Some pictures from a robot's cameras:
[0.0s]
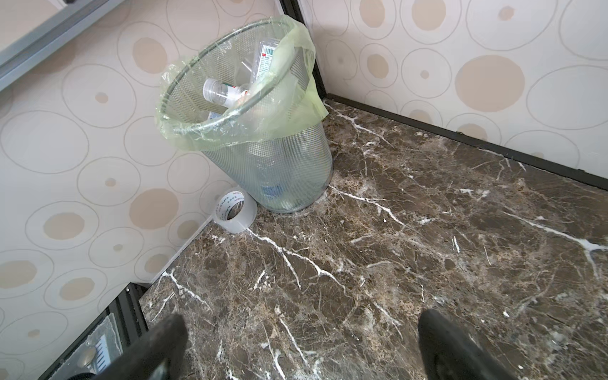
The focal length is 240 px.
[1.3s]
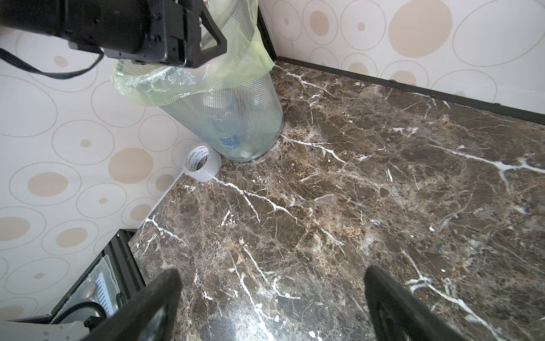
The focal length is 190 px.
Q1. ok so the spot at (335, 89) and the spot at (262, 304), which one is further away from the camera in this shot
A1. The farther one is the spot at (335, 89).

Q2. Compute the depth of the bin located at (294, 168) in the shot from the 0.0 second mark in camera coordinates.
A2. About 0.446 metres from the camera.

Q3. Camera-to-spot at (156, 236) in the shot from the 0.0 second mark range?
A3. Roughly 0.612 metres from the viewpoint.

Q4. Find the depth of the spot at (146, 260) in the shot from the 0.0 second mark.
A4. Roughly 0.620 metres.

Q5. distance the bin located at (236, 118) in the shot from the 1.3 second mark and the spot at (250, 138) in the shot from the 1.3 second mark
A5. About 0.073 metres, straight-line.

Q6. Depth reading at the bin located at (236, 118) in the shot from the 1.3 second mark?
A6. Close to 0.379 metres.

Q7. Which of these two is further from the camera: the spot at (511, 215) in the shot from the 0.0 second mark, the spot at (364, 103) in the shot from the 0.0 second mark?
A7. The spot at (364, 103) in the shot from the 0.0 second mark, by depth.

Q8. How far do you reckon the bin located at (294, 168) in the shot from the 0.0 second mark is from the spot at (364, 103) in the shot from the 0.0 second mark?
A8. That's roughly 0.353 metres.

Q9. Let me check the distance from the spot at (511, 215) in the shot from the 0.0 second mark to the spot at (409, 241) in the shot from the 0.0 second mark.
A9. Around 0.162 metres, point to point.

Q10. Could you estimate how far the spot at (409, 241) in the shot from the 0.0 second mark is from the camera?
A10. I'd say 0.429 metres.

